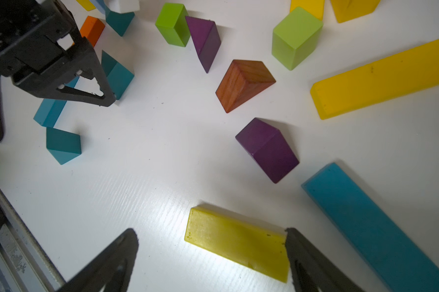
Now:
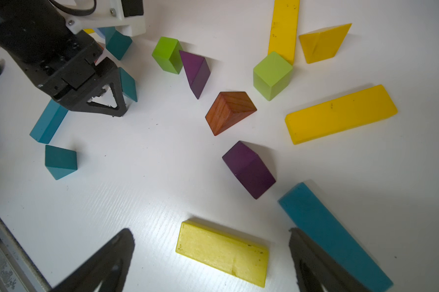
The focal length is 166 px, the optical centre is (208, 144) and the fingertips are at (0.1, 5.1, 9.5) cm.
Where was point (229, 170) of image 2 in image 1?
[244, 150]
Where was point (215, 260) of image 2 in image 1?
[229, 250]
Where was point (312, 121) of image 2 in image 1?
[346, 90]
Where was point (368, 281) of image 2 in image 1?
[417, 276]
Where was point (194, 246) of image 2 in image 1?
[204, 235]
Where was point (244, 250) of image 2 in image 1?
[262, 240]
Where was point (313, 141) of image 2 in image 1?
[346, 115]
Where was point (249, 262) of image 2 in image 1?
[268, 253]
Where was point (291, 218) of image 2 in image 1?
[319, 205]
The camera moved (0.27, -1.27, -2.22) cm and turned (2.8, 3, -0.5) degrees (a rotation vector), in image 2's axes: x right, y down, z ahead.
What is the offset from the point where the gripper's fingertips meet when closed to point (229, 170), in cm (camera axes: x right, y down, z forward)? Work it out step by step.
Match in image 1: (244, 150)
Lens distortion: small, but non-square pixels can throw off triangulation
Depth ≈ 19.2 cm
Right of the camera ≈ 2.5 cm
Down from the camera ≈ 2.7 cm
From the fingertips = (right, down, depth) - fingertips = (2.5, 2.7, 19.2) - (0.1, 5.1, 9.5) = (2.4, -2.4, 9.7) cm
If I closed now, would that point be between the fingertips? no
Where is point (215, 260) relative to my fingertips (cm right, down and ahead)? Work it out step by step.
Match in image 1: (229, 250)
Lens distortion: small
Corrected for the turn = (229, 250) rotated by (-2.8, -3, 0.5) degrees = (220, 261)
Shift in x = 220 - 215 = 5 px, too small to triangulate
Depth ≈ 16.1 cm
Right of the camera ≈ 0.7 cm
Down from the camera ≈ 10.5 cm
From the fingertips = (right, down, depth) - fingertips = (0.7, 10.5, 16.1) - (0.1, 5.1, 9.5) = (0.6, 5.4, 6.6) cm
If I closed now, would that point be between the fingertips? no
